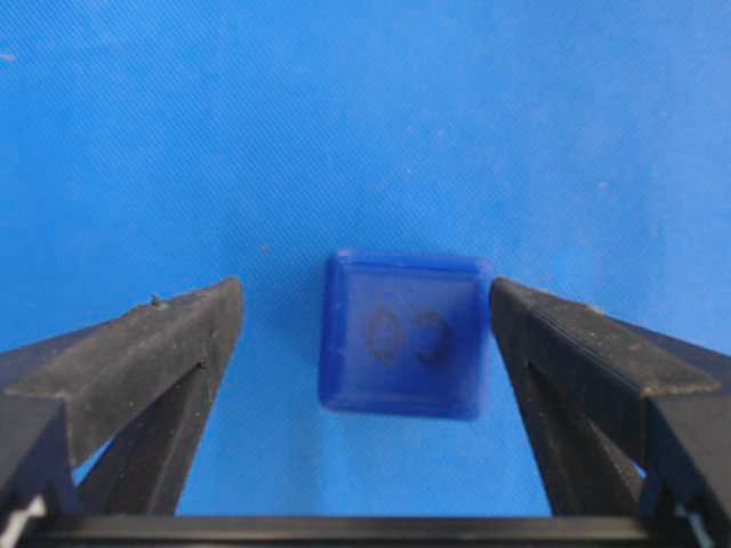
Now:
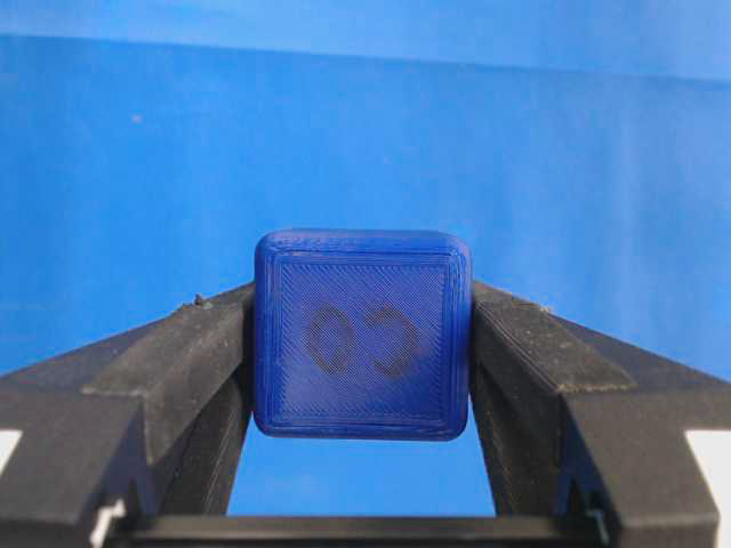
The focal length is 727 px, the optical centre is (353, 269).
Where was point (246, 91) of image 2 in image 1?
out of view
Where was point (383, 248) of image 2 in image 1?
moved
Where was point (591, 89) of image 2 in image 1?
out of view
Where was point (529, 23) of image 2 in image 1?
out of view
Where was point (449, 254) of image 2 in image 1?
moved
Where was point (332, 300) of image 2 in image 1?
moved
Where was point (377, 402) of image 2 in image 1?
moved
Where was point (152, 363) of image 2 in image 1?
on the gripper
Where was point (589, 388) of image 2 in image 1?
on the gripper
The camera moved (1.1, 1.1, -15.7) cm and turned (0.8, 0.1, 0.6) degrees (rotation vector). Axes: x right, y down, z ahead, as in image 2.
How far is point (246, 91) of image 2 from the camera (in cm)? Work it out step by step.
In image 1: out of view, so can't triangulate
Estimated depth: about 37.2 cm
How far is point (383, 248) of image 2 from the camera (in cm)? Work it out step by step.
In image 1: it moved, so can't triangulate
Estimated depth: about 13.8 cm
